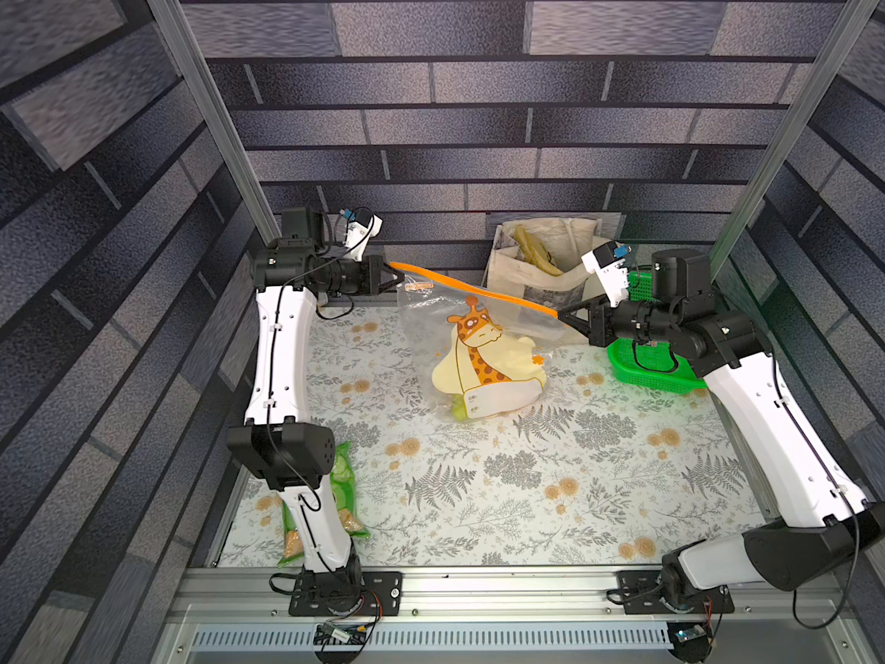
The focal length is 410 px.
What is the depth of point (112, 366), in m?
0.612
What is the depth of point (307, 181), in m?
0.967
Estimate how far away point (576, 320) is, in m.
0.674
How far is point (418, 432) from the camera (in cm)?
97.1
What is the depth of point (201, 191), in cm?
81.2
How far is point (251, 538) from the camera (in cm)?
82.0
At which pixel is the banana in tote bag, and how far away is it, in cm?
(534, 251), 96.5 cm
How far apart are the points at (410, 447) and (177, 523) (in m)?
0.454
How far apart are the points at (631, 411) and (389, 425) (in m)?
0.598
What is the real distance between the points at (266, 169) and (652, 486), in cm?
113.1
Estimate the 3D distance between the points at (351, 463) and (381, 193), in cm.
64.7
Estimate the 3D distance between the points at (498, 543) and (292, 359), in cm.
56.2
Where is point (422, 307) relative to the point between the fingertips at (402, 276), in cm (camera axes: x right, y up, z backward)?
3.3, -5.4, -3.5
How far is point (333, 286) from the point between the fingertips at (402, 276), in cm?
15.2
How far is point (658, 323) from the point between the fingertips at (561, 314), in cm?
16.9
